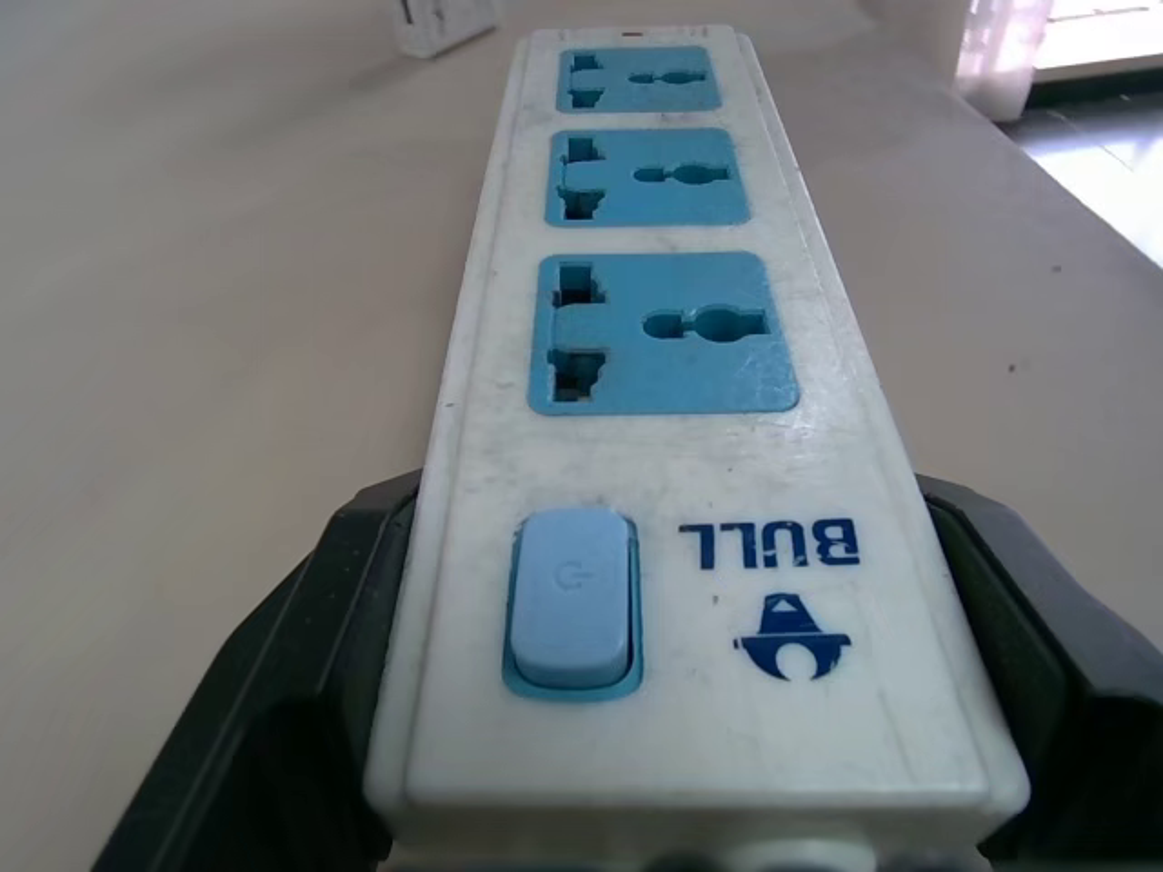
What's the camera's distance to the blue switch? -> 0.065 m.
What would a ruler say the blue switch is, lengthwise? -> 0.018 m.
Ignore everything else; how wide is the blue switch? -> 0.012 m.
